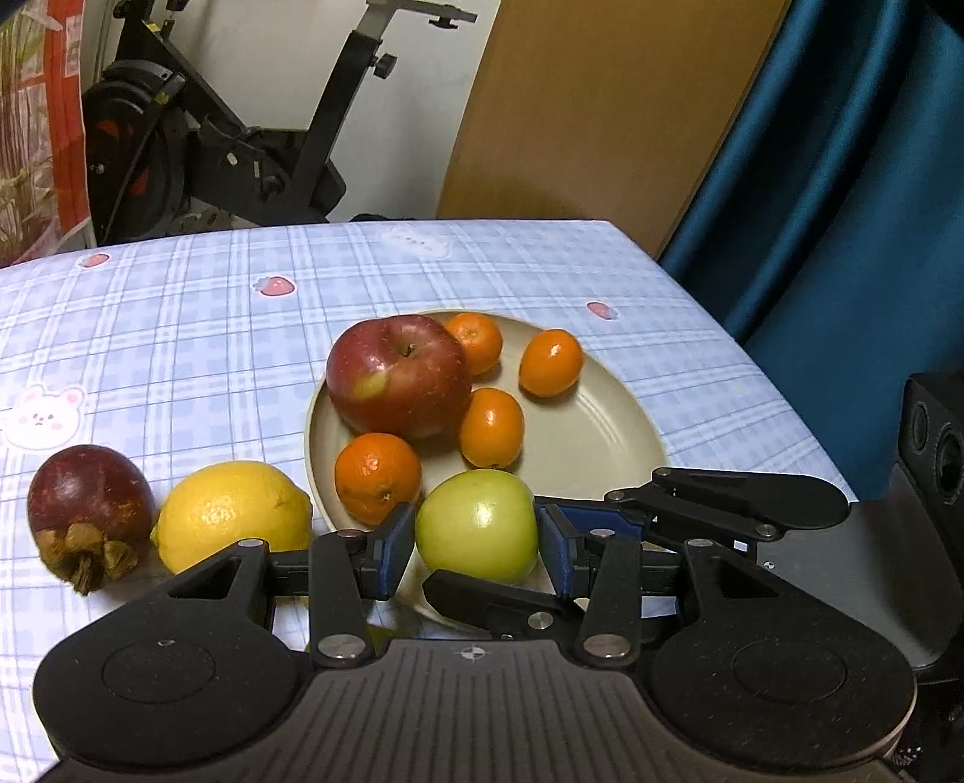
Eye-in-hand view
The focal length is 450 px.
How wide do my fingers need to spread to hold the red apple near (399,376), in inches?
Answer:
2.5 in
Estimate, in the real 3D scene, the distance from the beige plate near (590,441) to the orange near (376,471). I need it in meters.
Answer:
0.136 m
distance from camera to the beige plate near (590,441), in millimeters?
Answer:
261 mm
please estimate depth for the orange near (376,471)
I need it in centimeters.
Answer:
17.8 cm
